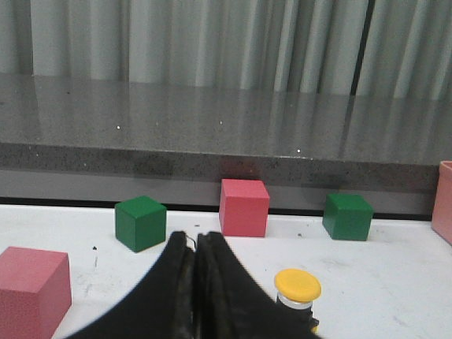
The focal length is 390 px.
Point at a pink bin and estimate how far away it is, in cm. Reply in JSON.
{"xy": [440, 220], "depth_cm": 55.6}
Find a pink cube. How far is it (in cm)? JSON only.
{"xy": [20, 295], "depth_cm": 31.4}
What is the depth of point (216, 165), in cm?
56.6
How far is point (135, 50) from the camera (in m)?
1.085
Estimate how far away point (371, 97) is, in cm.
113.6
